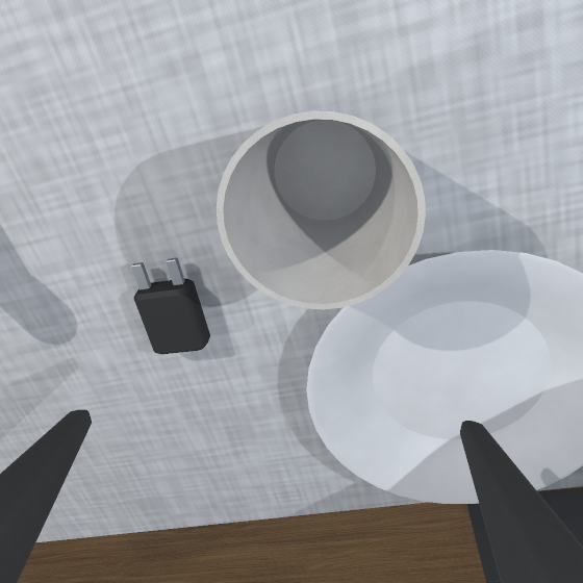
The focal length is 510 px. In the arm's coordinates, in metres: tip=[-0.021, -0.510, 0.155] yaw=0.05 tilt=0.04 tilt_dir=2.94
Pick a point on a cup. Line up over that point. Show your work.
Cup: pixel (321, 209)
Spot straight below the gripper: (312, 192)
Offset right in the image ≈ 0.004 m
Offset up in the image ≈ -0.010 m
Image right, in the arm's axes = (cos(yaw), sin(yaw)) = (cos(0.05), sin(0.05)) = (0.999, 0.050)
Image up, in the arm's axes = (-sin(yaw), cos(yaw)) = (-0.050, 0.999)
Move = offset right × image right + offset up × image up = 0.004 × (0.999, 0.050) + (-0.010) × (-0.050, 0.999) = (0.004, -0.010) m
Goal = tip + move = (-0.021, -0.510) + (0.004, -0.010) = (-0.017, -0.520) m
Length of the move = √(0.004² + (-0.010)²) = 0.011 m
Lined up before moving (within 0.02 m)? 0.011 < 0.02, so yes
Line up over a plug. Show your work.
Plug: pixel (171, 310)
Spot straight below the gripper: (312, 192)
Offset right in the image ≈ -0.085 m
Offset up in the image ≈ -0.071 m
Image right, in the arm's axes = (cos(yaw), sin(yaw)) = (cos(0.05), sin(0.05)) = (0.999, 0.050)
Image up, in the arm's axes = (-sin(yaw), cos(yaw)) = (-0.050, 0.999)
Move = offset right × image right + offset up × image up = -0.085 × (0.999, 0.050) + (-0.071) × (-0.050, 0.999) = (-0.081, -0.075) m
Goal = tip + move = (-0.021, -0.510) + (-0.081, -0.075) = (-0.102, -0.585) m
Length of the move = √((-0.081)² + (-0.075)²) = 0.110 m
Lined up before moving (within 0.02 m)? 0.110 ≥ 0.02, so no
